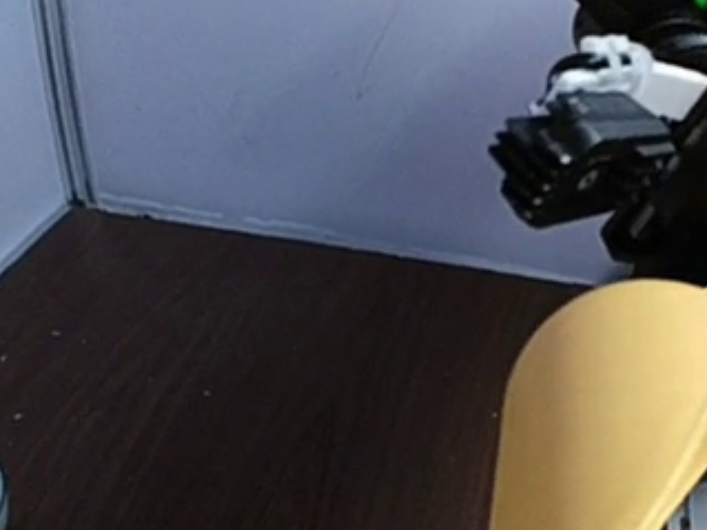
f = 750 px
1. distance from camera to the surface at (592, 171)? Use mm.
The depth is 203 millimetres.
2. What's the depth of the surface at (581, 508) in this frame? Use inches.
Around 3.6 inches.
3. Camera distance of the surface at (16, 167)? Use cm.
Depth: 83.4 centimetres.
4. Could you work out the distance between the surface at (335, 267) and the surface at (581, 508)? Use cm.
About 69.5 centimetres, straight-line.
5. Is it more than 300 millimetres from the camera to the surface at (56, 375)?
yes
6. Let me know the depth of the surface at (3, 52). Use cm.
77.3 centimetres from the camera.
